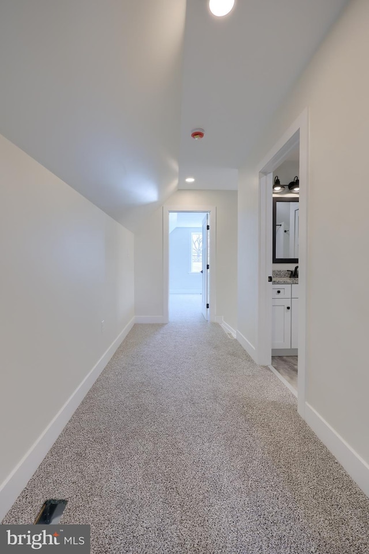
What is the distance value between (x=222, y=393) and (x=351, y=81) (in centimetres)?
199

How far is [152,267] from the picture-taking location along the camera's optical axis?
4.25 metres

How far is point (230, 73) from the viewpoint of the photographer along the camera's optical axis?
1.61 meters

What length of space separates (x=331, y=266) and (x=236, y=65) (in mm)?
1351

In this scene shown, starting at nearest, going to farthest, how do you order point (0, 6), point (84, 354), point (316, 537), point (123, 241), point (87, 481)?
1. point (0, 6)
2. point (316, 537)
3. point (87, 481)
4. point (84, 354)
5. point (123, 241)

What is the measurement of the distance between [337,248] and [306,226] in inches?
12.5

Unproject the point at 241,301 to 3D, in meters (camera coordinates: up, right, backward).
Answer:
(-0.30, 0.69, -3.04)

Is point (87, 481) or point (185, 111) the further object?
point (185, 111)

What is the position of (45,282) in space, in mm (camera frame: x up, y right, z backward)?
(-29, -729, -1321)

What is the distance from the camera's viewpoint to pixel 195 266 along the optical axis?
29.9ft

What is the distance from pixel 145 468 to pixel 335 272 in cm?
133

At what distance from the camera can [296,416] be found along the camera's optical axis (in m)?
1.60

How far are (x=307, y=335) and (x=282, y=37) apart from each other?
1.67 m

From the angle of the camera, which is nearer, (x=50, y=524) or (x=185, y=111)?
(x=50, y=524)

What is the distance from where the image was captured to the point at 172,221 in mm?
7727

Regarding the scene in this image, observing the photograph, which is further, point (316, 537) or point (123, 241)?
point (123, 241)

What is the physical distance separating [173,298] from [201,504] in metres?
6.61

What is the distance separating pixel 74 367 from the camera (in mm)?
1684

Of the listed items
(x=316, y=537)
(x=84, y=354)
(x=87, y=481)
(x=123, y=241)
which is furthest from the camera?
(x=123, y=241)

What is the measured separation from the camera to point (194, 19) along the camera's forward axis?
1245mm

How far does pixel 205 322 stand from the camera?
429 centimetres

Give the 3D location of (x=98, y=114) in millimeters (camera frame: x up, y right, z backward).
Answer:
(844, -445, -1307)

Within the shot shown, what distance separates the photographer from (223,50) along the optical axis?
4.73 feet
